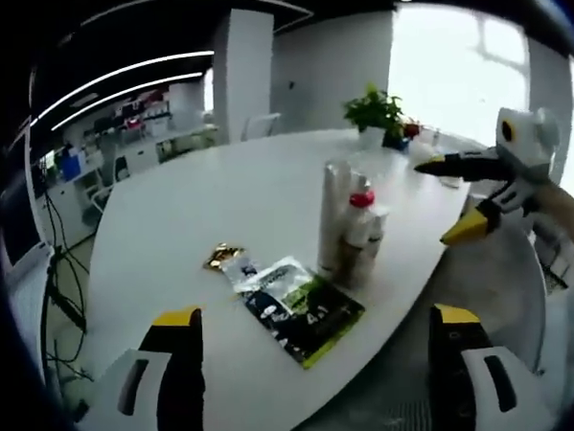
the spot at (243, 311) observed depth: 25.3 centimeters
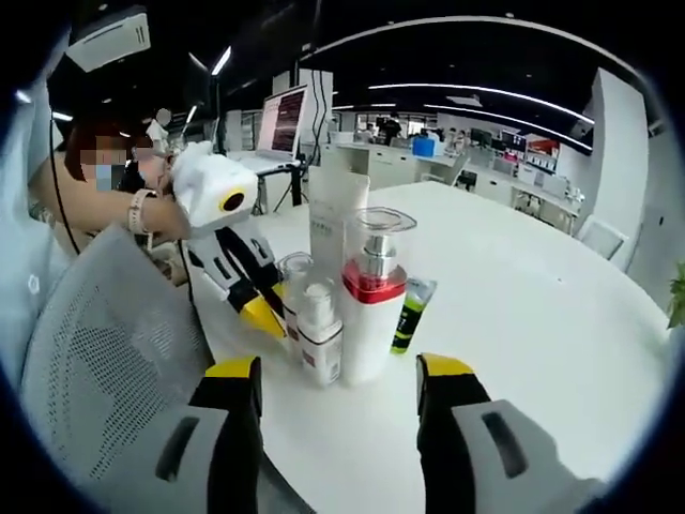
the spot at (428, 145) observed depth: 250.9 centimeters
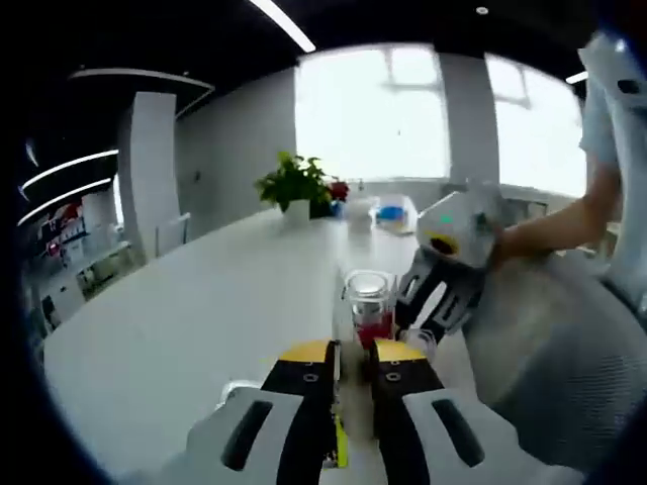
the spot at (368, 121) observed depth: 201.6 centimeters
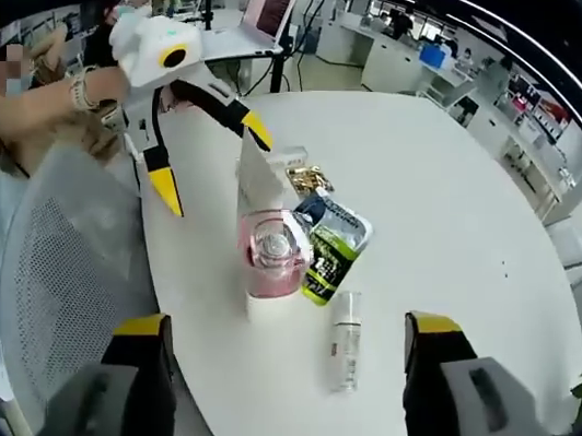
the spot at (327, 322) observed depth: 25.4 centimeters
